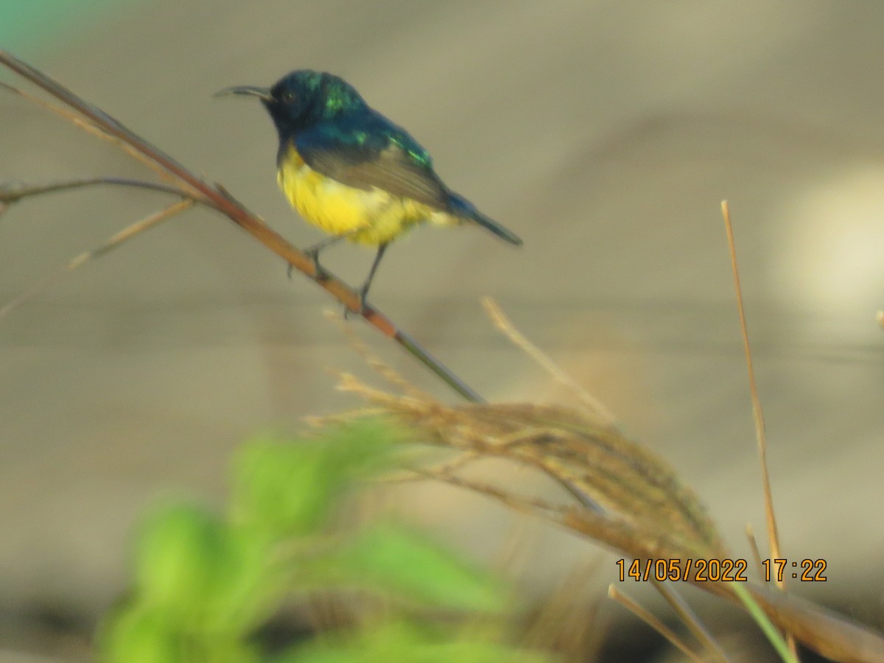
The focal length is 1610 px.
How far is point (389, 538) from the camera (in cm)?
35.5
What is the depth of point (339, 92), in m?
0.605
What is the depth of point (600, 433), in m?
0.444
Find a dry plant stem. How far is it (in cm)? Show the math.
Position in the image: (753, 392)
Endpoints: (724, 200), (782, 585)
Size in the image = sqrt((782 - 724)**2 + (585 - 200)**2) = 389 px
Actual size ~ 11.7 cm
Depth = focal length * actual size / size in the image = 1610 * 11.7 / 389 = 48.4 cm
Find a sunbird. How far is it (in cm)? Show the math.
Position in the image: (355, 167)
Endpoints: (228, 88), (520, 244)
Size in the image = sqrt((520 - 228)**2 + (244 - 88)**2) = 331 px
Actual size ~ 12.2 cm
Depth = focal length * actual size / size in the image = 1610 * 12.2 / 331 = 59.3 cm
